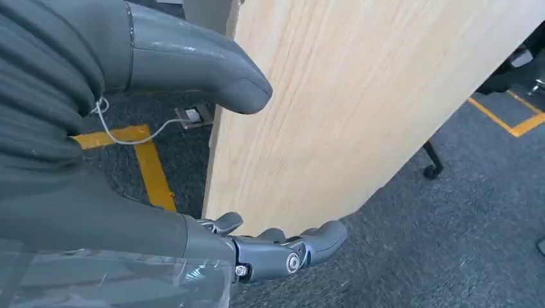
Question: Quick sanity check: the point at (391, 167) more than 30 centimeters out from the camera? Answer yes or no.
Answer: Yes

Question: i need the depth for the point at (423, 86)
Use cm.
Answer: Approximately 43.8 centimeters

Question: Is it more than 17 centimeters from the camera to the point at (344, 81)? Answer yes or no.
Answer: Yes

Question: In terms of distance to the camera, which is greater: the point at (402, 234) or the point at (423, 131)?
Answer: The point at (402, 234)

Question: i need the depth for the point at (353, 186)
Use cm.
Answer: Approximately 66.4 centimeters

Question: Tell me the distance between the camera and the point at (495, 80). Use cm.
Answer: Approximately 73.8 centimeters

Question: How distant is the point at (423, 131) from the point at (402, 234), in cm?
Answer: Approximately 42.1 centimeters

